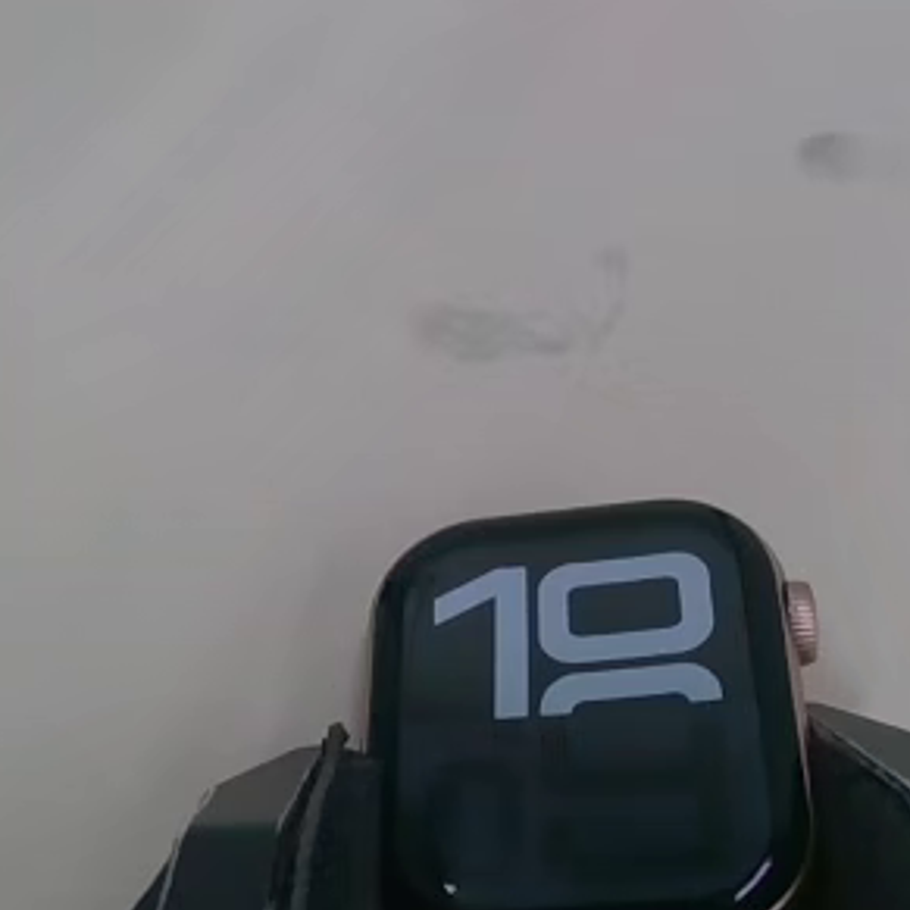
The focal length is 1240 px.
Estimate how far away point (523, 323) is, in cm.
13.1
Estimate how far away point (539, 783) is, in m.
0.090
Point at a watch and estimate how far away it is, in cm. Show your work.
Pixel: (583, 730)
Opposite edges: (374, 751), (805, 731)
Span in pixels = √((805 − 374)² + (751 − 731)²) = 431 px
True span ≈ 3.2 cm
Distance from the camera = focal length × true span ÷ span in pixels = 1240 × 3.2 ÷ 431 = 9.2 cm
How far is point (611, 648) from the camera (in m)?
0.095
